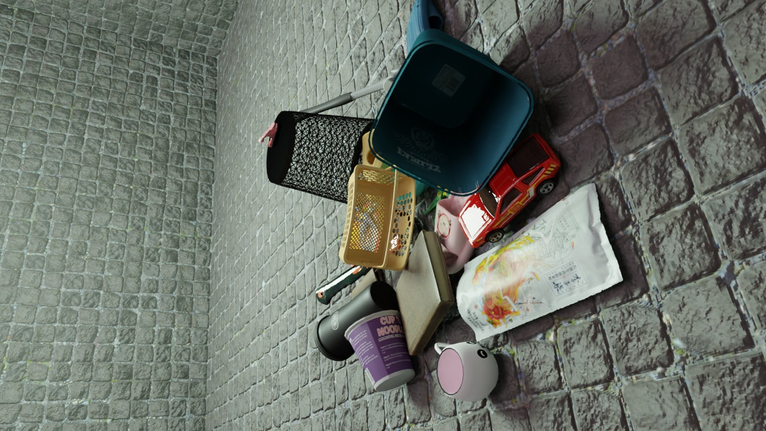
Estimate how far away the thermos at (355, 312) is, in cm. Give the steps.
Edges: (320, 352), (390, 285)
Physical size across the line of sight ≈ 20.6 cm
Apparent size = sqrt((390 - 320)^2 + (352 - 285)^2) = 97 px
Focal length ≈ 550 px
Depth = focal length * physical size / apparent size = 550 * 20.6 / 97 = 116.8 cm
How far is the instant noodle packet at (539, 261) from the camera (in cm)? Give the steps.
Edges: (455, 297), (606, 233)
Physical size across the line of sight ≈ 23.4 cm
Apparent size = sqrt((606 - 455)^2 + (297 - 233)^2) = 164 px
Depth = focal length * physical size / apparent size = 550 * 23.4 / 164 = 78.5 cm
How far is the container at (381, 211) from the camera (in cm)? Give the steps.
Edges: (386, 167), (373, 268)
Physical size across the line of sight ≈ 18.8 cm
Apparent size = sqrt((386 - 373)^2 + (268 - 167)^2) = 102 px
Depth = focal length * physical size / apparent size = 550 * 18.8 / 102 = 101.4 cm
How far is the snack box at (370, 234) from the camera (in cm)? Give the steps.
Edges: (372, 193), (362, 266)
Physical size across the line of sight ≈ 16.8 cm
Apparent size = sqrt((372 - 362)^2 + (266 - 193)^2) = 74 px
Depth = focal length * physical size / apparent size = 550 * 16.8 / 74 = 124.9 cm
